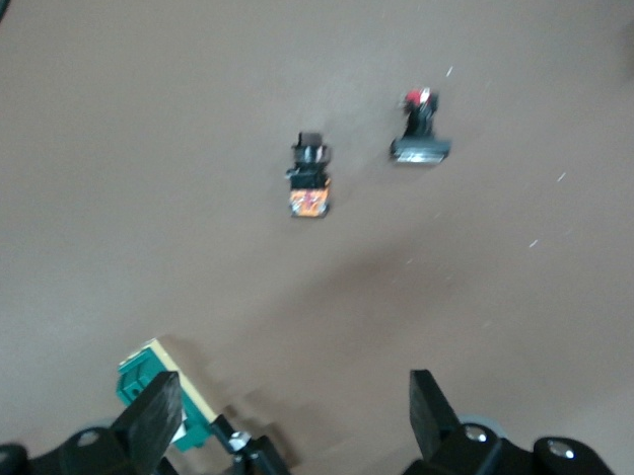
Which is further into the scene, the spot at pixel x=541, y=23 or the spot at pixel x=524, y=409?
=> spot at pixel x=524, y=409
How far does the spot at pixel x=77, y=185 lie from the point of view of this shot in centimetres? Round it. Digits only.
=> 41
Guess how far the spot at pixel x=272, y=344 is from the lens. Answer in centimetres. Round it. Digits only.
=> 42
